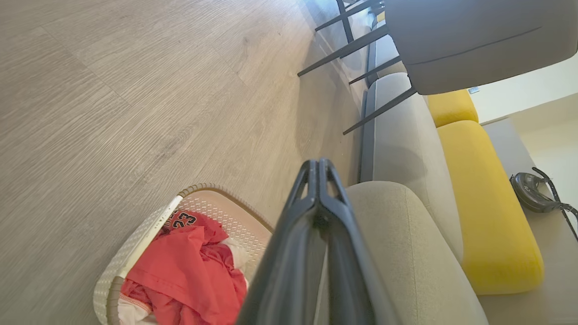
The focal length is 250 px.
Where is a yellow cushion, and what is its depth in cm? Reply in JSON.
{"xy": [502, 264], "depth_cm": 117.2}
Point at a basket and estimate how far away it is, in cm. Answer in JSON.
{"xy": [206, 199], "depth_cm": 42.3}
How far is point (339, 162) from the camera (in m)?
1.126
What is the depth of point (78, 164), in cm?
37.3
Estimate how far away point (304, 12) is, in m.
1.349
